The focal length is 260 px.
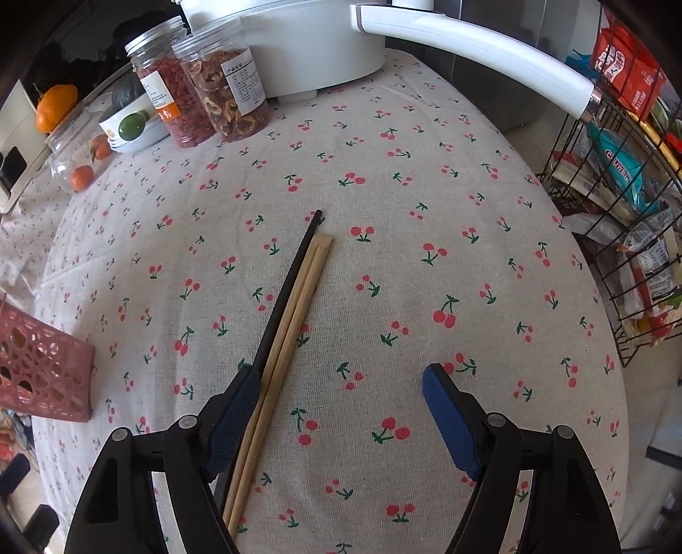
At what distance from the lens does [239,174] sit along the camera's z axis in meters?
0.178

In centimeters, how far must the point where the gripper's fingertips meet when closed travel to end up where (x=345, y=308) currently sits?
3.3

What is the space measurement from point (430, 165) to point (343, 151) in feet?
0.216

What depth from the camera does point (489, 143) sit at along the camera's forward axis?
175 mm

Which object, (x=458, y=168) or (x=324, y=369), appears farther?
(x=458, y=168)

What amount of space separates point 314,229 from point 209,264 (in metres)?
0.071

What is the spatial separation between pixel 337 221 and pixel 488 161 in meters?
0.136

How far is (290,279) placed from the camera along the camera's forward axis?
0.142 metres

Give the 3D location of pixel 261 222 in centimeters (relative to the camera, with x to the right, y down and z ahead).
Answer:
(-5.3, -5.0, 15.9)

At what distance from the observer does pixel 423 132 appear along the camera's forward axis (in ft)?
0.597

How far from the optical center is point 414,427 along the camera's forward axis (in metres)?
0.110

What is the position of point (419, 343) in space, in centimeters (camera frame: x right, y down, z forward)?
(3.8, 2.1, 12.4)

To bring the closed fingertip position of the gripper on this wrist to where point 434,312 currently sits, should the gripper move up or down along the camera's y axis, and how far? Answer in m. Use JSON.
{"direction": "up", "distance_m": 0.030}

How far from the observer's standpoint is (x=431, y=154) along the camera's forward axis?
17.1cm

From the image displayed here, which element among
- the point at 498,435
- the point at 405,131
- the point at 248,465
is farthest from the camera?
the point at 405,131

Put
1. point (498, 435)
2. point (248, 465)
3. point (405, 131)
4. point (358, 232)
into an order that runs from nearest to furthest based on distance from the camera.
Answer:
point (498, 435) < point (248, 465) < point (358, 232) < point (405, 131)

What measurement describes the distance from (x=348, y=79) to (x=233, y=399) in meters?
0.289

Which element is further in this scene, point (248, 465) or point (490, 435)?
point (248, 465)

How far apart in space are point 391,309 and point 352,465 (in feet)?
0.262

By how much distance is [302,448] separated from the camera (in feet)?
0.361

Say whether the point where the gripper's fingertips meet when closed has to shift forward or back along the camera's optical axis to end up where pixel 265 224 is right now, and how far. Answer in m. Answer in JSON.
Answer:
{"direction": "forward", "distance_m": 0.029}

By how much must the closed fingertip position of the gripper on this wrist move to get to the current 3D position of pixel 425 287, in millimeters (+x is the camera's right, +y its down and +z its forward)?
(43, -44, 6)

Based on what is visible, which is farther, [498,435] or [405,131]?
[405,131]

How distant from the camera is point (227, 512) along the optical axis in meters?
0.095

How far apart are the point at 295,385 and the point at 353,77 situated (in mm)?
284

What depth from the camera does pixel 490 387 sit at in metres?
0.112

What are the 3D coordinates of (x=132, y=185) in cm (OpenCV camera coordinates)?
(-23.0, -12.6, 19.7)
